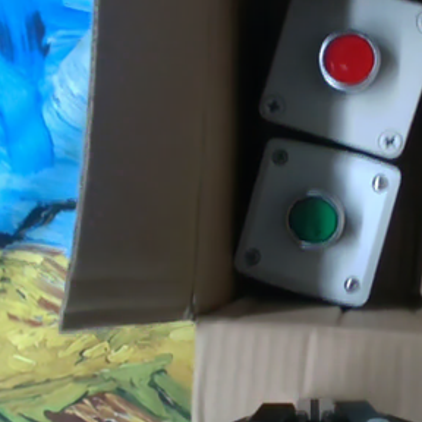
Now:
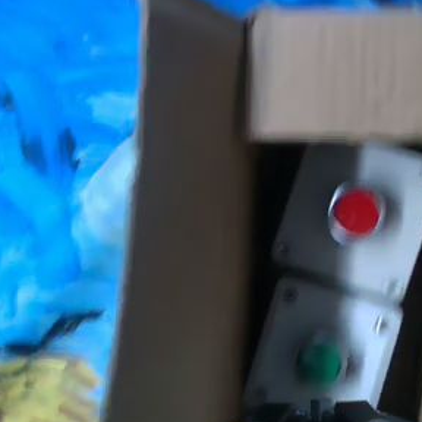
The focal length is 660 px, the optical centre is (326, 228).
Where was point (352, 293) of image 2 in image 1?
[347, 150]
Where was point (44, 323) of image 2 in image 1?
[19, 211]
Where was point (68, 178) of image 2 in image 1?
[38, 63]
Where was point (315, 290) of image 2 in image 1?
[308, 150]
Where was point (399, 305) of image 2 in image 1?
[397, 161]
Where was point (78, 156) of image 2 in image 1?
[48, 40]
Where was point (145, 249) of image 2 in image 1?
[118, 55]
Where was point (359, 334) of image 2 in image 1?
[356, 193]
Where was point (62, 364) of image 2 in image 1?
[39, 257]
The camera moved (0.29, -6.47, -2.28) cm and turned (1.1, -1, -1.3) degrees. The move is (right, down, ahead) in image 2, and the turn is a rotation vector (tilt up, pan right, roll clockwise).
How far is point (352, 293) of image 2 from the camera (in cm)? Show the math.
In image 1: (347, 150)
Lens distortion: small
Without the rotation = (347, 150) rotated by (-1.1, 1, 1.3) degrees = (360, 163)
Shift in y = 163 − 293 = -130 px
Pixels from centre = 163 − 228 = -65 px
Depth = (focal length × move down − pixels from centre × move ahead) ÷ shift = (660 × (-6.47) − (-65) × (-2.28)) ÷ (-130) = (-4270.2 − 148.2) ÷ (-130) = -4418.4 ÷ (-130) = 34.0 cm
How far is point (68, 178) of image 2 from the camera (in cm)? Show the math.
In image 1: (38, 63)
Lens distortion: small
Without the rotation = (38, 63) rotated by (-1.1, 1, 1.3) degrees = (57, 71)
Shift in y = 71 − 178 = -107 px
Pixels from centre = 71 − 228 = -157 px
Depth = (focal length × move down − pixels from centre × move ahead) ÷ shift = (660 × (-6.47) − (-157) × (-2.28)) ÷ (-107) = (-4270.2 − 357.96) ÷ (-107) = -4628.16 ÷ (-107) = 43.3 cm
